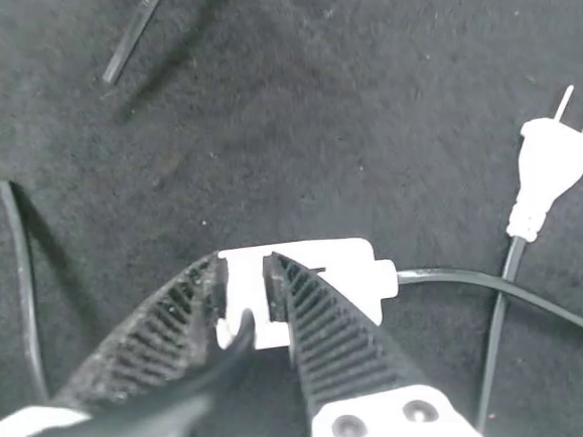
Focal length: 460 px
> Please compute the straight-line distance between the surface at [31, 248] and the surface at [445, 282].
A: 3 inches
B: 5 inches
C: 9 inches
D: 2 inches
B
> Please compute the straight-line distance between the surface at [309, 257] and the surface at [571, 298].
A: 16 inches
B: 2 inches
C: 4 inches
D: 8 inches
C
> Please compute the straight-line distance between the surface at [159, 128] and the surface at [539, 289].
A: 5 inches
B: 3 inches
A
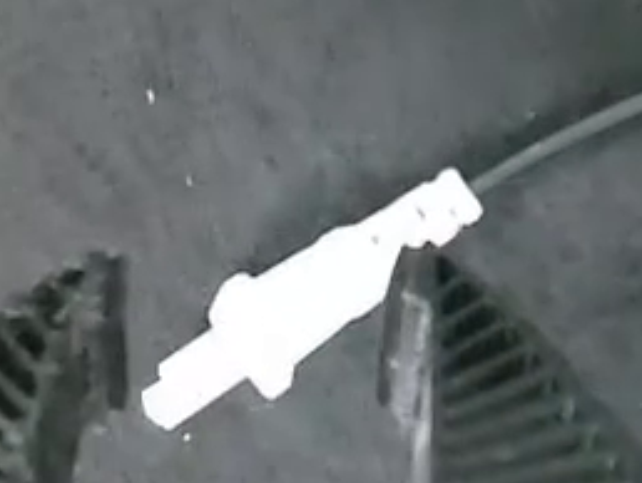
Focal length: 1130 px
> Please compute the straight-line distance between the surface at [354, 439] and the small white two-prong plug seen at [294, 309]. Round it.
1 inch
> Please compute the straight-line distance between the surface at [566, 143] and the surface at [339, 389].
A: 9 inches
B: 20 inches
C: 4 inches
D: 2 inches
D
